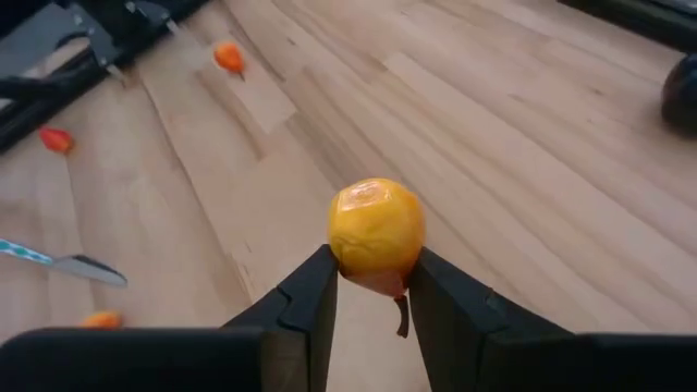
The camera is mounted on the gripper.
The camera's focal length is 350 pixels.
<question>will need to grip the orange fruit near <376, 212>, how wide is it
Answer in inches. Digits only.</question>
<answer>1.1</answer>
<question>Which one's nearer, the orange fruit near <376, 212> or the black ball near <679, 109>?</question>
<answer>orange fruit</answer>
